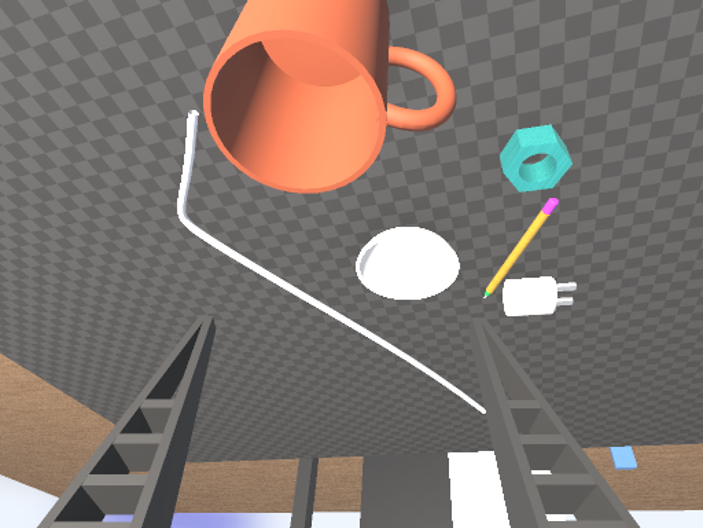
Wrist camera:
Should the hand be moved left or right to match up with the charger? Right
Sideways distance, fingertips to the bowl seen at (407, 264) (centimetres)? 5.5 cm to the right
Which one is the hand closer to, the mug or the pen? The mug
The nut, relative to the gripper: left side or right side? Right
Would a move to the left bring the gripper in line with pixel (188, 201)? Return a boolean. True
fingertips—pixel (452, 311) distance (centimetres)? About 37.2 cm
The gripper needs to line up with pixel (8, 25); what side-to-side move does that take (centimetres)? 20.6 cm to the left
